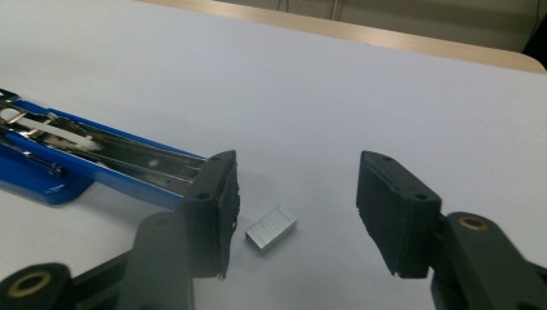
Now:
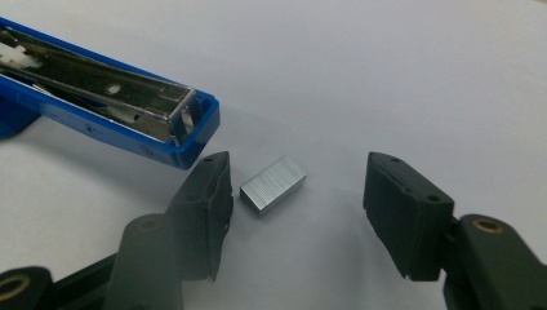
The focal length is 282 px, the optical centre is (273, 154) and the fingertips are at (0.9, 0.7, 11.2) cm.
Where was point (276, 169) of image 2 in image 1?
[273, 216]
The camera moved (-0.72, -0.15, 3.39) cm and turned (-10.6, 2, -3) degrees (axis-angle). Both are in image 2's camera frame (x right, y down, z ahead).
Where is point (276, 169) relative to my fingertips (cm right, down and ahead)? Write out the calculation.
Same point in image 1: (273, 216)
Lens distortion: small
Without the rotation = (273, 216) rotated by (10.6, -2, 3) degrees = (261, 163)
Disparity in x = 261 - 276 = -15 px
Pixels from centre = 261 - 273 = -12 px
Depth = (focal length · move right - pixels from centre · move ahead) / disparity = (282 · (-0.72) - (-12) · 3.39) / (-15) = (-203.04 - (-40.68)) / (-15) = -162.36 / (-15) = 10.8 cm
Right of the camera = (x - centre x) · depth / focal length = (276 - 273) · 10.8 / 282 = 0.1 cm
Down from the camera = (y - centre y) · depth / focal length = (169 - 154) · 10.8 / 282 = 0.6 cm
Offset = (right, down, depth) - fingertips = (0.1, 0.6, 10.8) - (0.9, 0.7, 11.2) = (-0.8, -0.1, -0.4) cm
Between the fingers? yes
